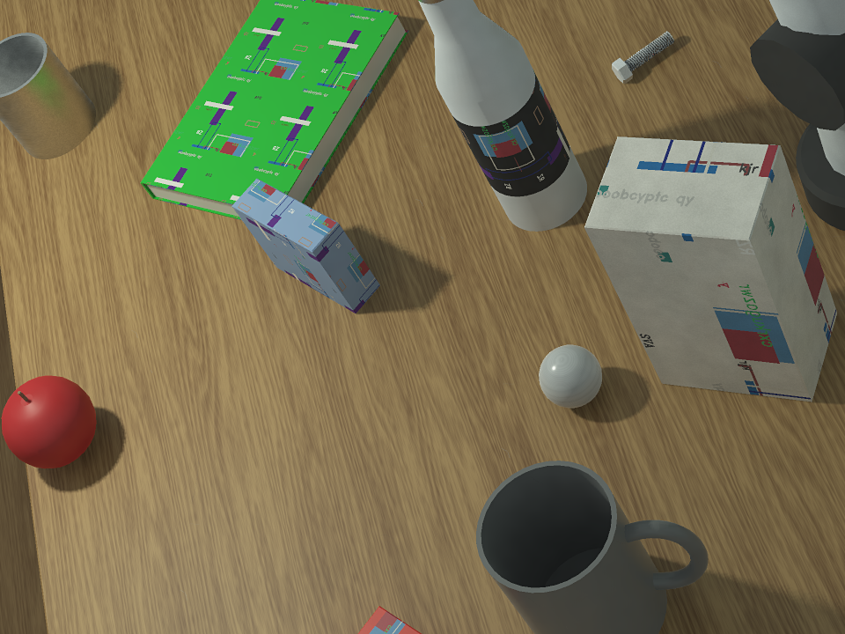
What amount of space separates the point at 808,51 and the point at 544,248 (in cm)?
26.9

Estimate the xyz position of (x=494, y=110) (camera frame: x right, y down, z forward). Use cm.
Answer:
(4.5, -13.0, 115.8)

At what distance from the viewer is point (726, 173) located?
100.7cm

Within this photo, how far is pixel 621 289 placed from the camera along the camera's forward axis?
106.7 centimetres

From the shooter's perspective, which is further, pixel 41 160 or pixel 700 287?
pixel 41 160

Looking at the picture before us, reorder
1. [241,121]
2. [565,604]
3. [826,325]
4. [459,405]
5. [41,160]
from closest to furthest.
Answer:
[565,604] < [826,325] < [459,405] < [241,121] < [41,160]

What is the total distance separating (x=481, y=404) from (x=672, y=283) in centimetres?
19.9

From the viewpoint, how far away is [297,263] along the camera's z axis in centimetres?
127.3

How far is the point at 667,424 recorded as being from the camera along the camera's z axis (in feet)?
3.716

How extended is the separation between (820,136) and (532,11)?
12.43 inches

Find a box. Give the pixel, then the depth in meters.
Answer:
(306, 245), 1.223 meters

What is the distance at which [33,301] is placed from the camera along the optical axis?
140.2 centimetres

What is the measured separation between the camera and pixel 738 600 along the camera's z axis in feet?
3.443

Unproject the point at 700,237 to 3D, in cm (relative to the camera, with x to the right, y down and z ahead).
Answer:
(15.0, -4.3, 99.1)

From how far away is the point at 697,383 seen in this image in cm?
113.4

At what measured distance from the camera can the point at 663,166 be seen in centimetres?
102.6

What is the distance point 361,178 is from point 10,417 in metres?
0.306

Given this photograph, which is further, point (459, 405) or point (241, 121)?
point (241, 121)
